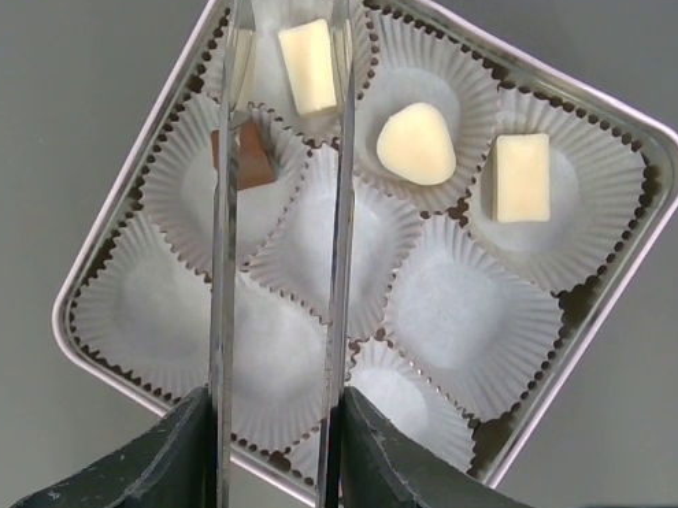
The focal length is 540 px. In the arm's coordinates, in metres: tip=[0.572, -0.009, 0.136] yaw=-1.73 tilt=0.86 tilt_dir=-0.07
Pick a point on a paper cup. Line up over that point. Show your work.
Paper cup: pixel (597, 177)
Where the gripper would land: (299, 363)
Gap right in the image ~ 0.123 m
Gap up in the image ~ 0.080 m
Image right, in the arm's axes = (cos(yaw), sin(yaw)) = (cos(-1.73), sin(-1.73)) = (-0.159, -0.987)
Image up, in the arm's axes = (-sin(yaw), cos(yaw)) = (0.987, -0.159)
Move = gap right * image right + gap up * image up = 0.123 * (-0.159, -0.987) + 0.080 * (0.987, -0.159) = (0.059, -0.134) m
Target = tip + move = (0.572, -0.009) + (0.059, -0.134) = (0.631, -0.143) m
Length of the move = sqrt(0.059**2 + (-0.134)**2) = 0.146 m
Lined up before the move (within 0.02 m)? 0.146 >= 0.02, so no
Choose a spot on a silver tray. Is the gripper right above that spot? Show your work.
Silver tray: pixel (500, 437)
Where the gripper would land: (299, 363)
Gap right in the image ~ 0.083 m
Gap up in the image ~ -0.025 m
Image right, in the arm's axes = (cos(yaw), sin(yaw)) = (cos(-1.73), sin(-1.73)) = (-0.159, -0.987)
Image up, in the arm's axes = (-sin(yaw), cos(yaw)) = (0.987, -0.159)
Move = gap right * image right + gap up * image up = 0.083 * (-0.159, -0.987) + (-0.025) * (0.987, -0.159) = (-0.038, -0.078) m
Target = tip + move = (0.572, -0.009) + (-0.038, -0.078) = (0.534, -0.087) m
Length of the move = sqrt((-0.038)**2 + (-0.078)**2) = 0.087 m
Lined up (within 0.02 m)? 0.087 >= 0.02, so no
